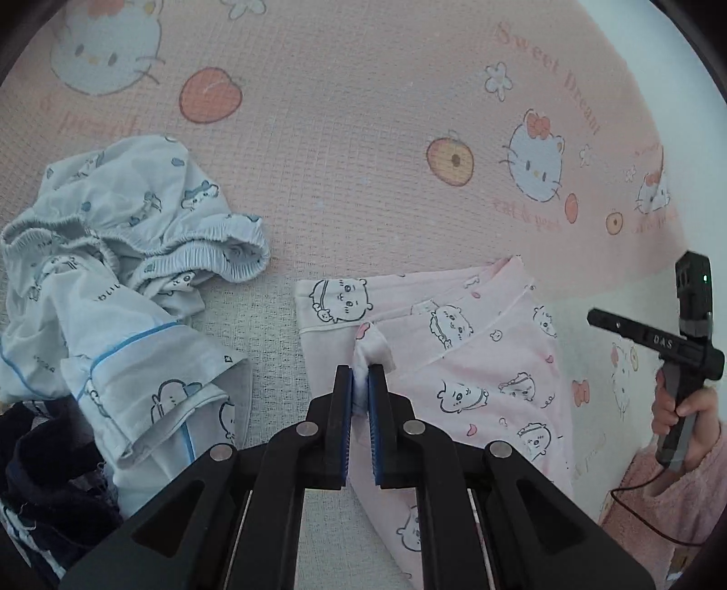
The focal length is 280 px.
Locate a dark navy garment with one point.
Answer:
(41, 459)

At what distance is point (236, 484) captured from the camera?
0.184ft

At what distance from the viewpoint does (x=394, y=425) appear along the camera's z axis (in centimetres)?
7.8

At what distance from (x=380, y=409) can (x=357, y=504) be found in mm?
109

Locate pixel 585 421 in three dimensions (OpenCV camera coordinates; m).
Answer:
(0.281, 0.148, 0.239)

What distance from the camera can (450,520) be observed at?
0.136ft

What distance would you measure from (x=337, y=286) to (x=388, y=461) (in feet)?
0.434

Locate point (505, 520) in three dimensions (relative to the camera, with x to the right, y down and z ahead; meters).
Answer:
(0.032, 0.049, 0.041)

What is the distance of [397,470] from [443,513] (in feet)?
0.065

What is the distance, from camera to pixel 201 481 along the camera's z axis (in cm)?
5.0

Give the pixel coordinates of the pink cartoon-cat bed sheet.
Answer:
(341, 114)

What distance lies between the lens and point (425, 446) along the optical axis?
0.065m

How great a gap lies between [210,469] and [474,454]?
2.73 inches

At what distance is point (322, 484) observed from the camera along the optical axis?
0.202ft

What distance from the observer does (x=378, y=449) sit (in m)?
0.069

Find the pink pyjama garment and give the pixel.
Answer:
(459,363)

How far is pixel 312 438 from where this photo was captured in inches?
2.78
